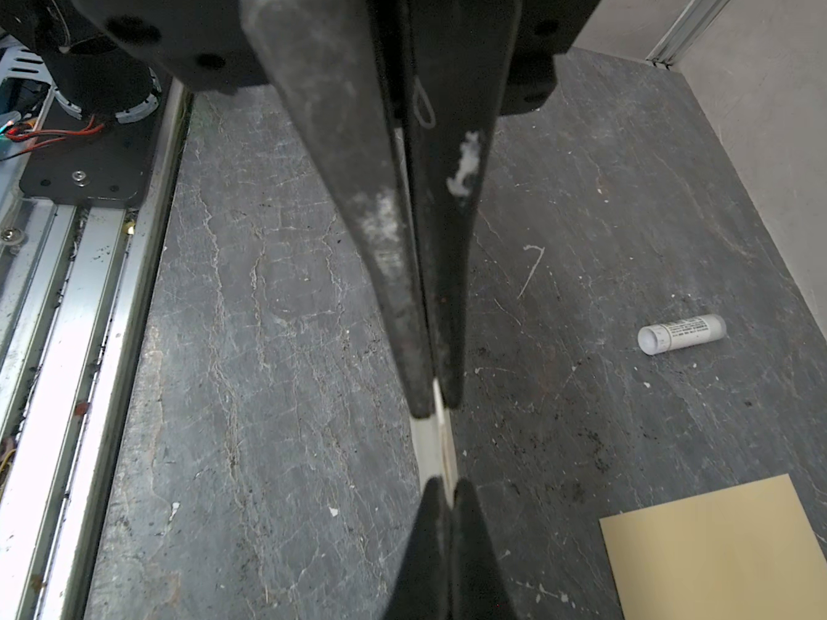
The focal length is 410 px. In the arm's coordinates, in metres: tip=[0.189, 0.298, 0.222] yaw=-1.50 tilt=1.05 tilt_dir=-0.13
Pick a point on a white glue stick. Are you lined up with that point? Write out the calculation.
White glue stick: at (669, 335)
Where the gripper would land if lowered vertically: (336, 519)
Offset right in the picture ≈ 0.287 m
Offset up in the picture ≈ 0.139 m
Picture right, in the arm's axes = (cos(yaw), sin(yaw)) = (cos(-1.50), sin(-1.50)) = (0.071, -0.997)
Picture up, in the arm's axes = (-sin(yaw), cos(yaw)) = (0.997, 0.071)
Move = offset right × picture right + offset up × picture up = 0.287 × (0.071, -0.997) + 0.139 × (0.997, 0.071) = (0.159, -0.276) m
Target = tip + move = (0.189, 0.298) + (0.159, -0.276) = (0.348, 0.022) m
Length of the move = √(0.159² + (-0.276)²) = 0.319 m
Lined up (within 0.02 m)? 0.319 ≥ 0.02, so no
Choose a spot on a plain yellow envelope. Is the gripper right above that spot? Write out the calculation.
Plain yellow envelope: at (718, 561)
Where the gripper would land if lowered vertically: (336, 519)
Offset right in the picture ≈ 0.303 m
Offset up in the picture ≈ -0.028 m
Picture right, in the arm's axes = (cos(yaw), sin(yaw)) = (cos(-1.50), sin(-1.50)) = (0.071, -0.997)
Picture up, in the arm's axes = (-sin(yaw), cos(yaw)) = (0.997, 0.071)
Move = offset right × picture right + offset up × picture up = 0.303 × (0.071, -0.997) + (-0.028) × (0.997, 0.071) = (-0.006, -0.304) m
Target = tip + move = (0.189, 0.298) + (-0.006, -0.304) = (0.183, -0.006) m
Length of the move = √((-0.006)² + (-0.304)²) = 0.304 m
Lined up (within 0.02 m)? 0.304 ≥ 0.02, so no
